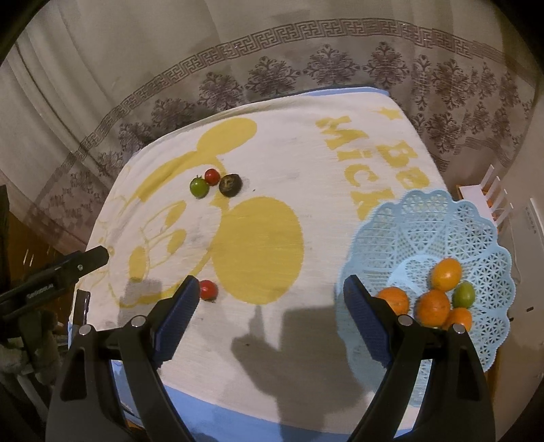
Query: The surface at (205, 372) closer than the basket @ (442, 224)?
Result: no
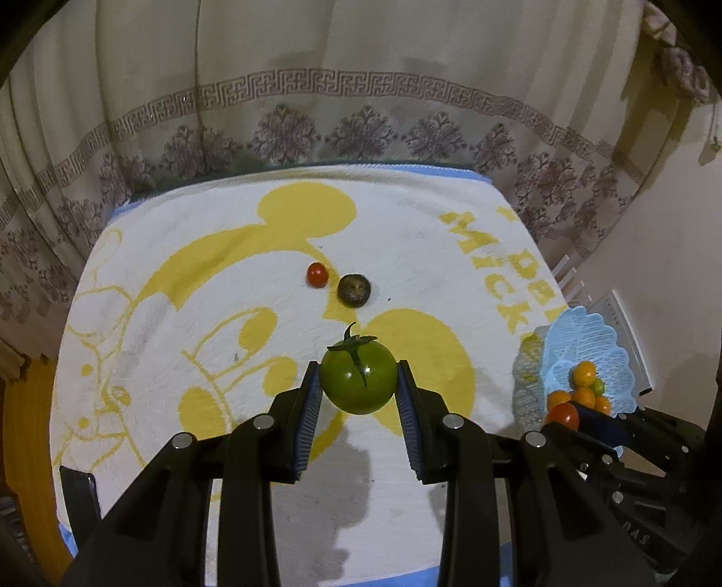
Query: The surface at (468, 329) closer than the red tomato @ (562, 416)?
Result: no
